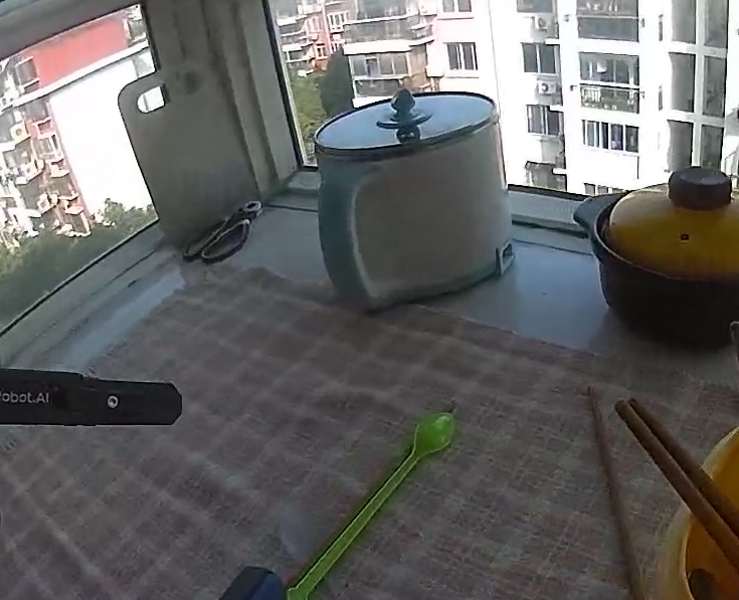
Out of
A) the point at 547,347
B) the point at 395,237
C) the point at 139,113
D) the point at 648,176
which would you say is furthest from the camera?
the point at 139,113

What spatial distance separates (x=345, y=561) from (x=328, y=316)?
26.6 centimetres

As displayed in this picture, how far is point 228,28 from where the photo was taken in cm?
74.4

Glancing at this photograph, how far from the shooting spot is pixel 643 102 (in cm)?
52.3

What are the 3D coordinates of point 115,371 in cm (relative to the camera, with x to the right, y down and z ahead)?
(-26.0, 6.1, 58.8)

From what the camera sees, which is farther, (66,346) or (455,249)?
(66,346)

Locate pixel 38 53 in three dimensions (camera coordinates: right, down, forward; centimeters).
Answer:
(-42.0, -31.3, 64.4)

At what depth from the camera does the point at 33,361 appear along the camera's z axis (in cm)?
66.1

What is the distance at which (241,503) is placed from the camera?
402 mm

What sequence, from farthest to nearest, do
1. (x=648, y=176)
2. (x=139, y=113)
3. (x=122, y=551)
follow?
(x=139, y=113) > (x=648, y=176) > (x=122, y=551)

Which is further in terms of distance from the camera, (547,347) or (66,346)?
(66,346)

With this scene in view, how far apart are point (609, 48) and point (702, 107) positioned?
0.335ft

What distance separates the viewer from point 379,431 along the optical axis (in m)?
0.428

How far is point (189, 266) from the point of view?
0.749 metres

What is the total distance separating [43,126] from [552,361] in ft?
2.162

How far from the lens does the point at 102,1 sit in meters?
0.651

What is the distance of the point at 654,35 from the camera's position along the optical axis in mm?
483

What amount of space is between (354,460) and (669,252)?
10.30 inches

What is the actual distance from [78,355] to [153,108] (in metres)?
0.318

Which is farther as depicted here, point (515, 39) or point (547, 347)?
point (515, 39)

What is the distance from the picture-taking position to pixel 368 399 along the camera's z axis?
1.511 feet

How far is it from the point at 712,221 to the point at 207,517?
1.351ft

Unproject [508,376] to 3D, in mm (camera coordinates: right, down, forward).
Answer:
(102, 56, 445)
